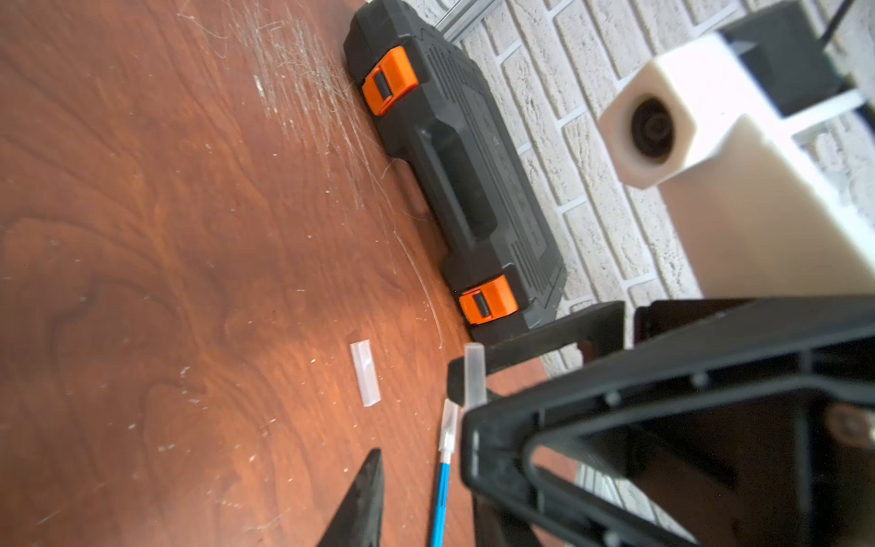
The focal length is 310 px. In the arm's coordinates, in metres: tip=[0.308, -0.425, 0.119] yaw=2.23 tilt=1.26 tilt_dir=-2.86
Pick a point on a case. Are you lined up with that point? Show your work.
Case: pixel (454, 156)
Spot straight below the gripper: (268, 478)
Error right in the image ≈ 0.075 m
Error up in the image ≈ 0.265 m
Image right, in the arm's axes = (cos(yaw), sin(yaw)) = (cos(2.23), sin(2.23)) = (-0.612, 0.790)
Image up, in the arm's axes = (-sin(yaw), cos(yaw)) = (-0.790, -0.612)
Move = error right * image right + error up * image up = 0.075 * (-0.612, 0.790) + 0.265 * (-0.790, -0.612) = (-0.255, -0.103) m
Goal = tip + move = (0.308, -0.425) + (-0.255, -0.103) = (0.053, -0.528) m
Distance to move = sqrt((-0.255)^2 + (-0.103)^2) = 0.275 m
Lined up (within 0.02 m)? 0.275 >= 0.02, so no
